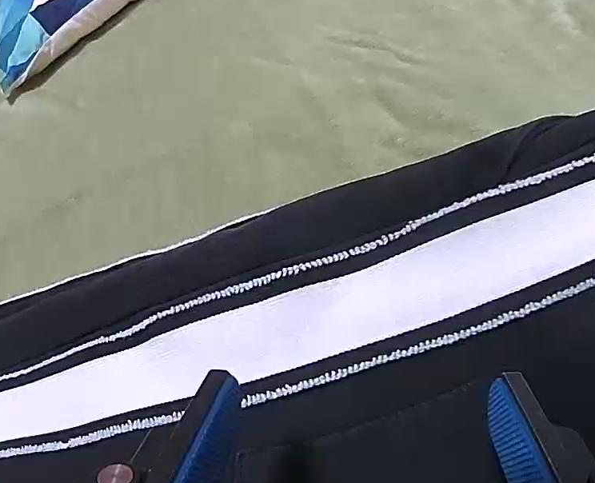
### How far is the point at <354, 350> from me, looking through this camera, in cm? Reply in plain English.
Measured from the camera, the point at <354, 350> is 16.6 cm away.

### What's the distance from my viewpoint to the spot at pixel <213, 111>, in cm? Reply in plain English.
From the viewpoint of this photo, the spot at pixel <213, 111> is 33.5 cm away.

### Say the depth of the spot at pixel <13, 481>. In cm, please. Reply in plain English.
The spot at pixel <13, 481> sits 18.3 cm from the camera.

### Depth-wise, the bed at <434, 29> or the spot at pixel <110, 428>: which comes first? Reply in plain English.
Of the bed at <434, 29> and the spot at pixel <110, 428>, the lower depth value goes to the spot at pixel <110, 428>.

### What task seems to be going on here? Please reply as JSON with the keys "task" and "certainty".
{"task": "handling a piece of cloth or clothing with a gripper, perhaps to fold or move it", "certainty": "medium"}

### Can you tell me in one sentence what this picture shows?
A gripper with two blue-padded jaws is held over a black fabric item with a broad white stripe and thinner white trim, lying on a pale green cloth surface with a bit of blue patterned fabric in the corner.

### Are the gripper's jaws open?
Yes, they're apart.

